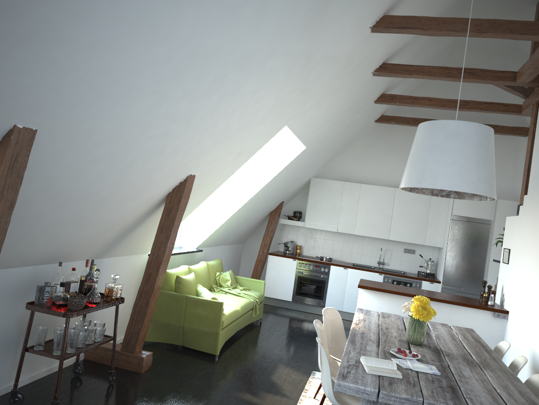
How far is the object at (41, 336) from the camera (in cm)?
338.5
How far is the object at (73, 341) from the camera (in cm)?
342.1
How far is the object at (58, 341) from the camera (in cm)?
334.4
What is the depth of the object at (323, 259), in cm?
845.4
